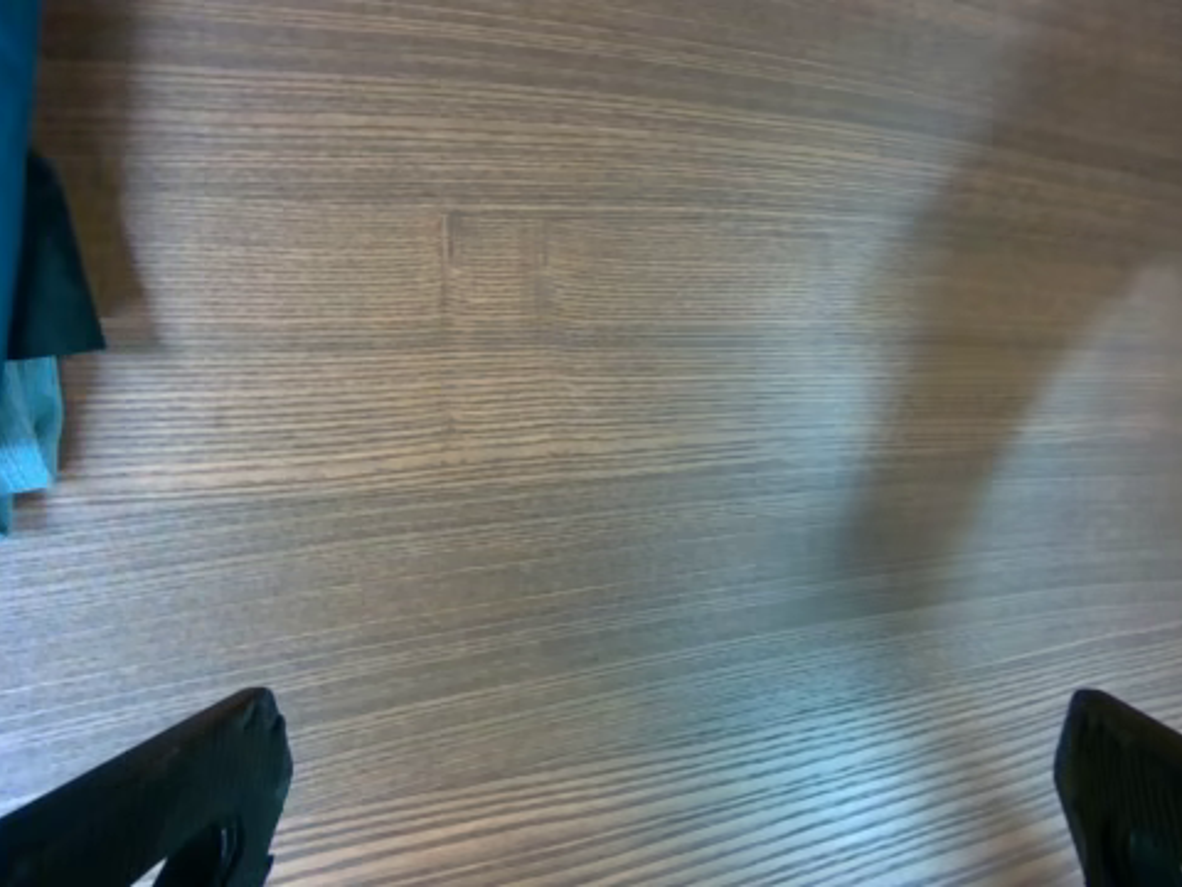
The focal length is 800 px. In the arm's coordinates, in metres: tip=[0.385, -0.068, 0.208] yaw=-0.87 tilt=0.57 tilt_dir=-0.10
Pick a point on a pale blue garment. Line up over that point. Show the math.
Pale blue garment: pixel (18, 464)
Spot straight below the gripper: (427, 494)
Offset right in the picture ≈ -0.116 m
Offset up in the picture ≈ 0.017 m
Picture right, in the arm's axes = (cos(yaw), sin(yaw)) = (cos(-0.87), sin(-0.87)) = (0.645, -0.764)
Picture up, in the arm's axes = (-sin(yaw), cos(yaw)) = (0.764, 0.645)
Move = offset right × picture right + offset up × picture up = -0.116 × (0.645, -0.764) + 0.017 × (0.764, 0.645) = (-0.062, 0.100) m
New position = tip + move = (0.385, -0.068) + (-0.062, 0.100) = (0.323, 0.032) m
Distance to move = √((-0.062)² + 0.100²) = 0.118 m
Lined up before the move (within 0.02 m)? 0.118 ≥ 0.02, so no
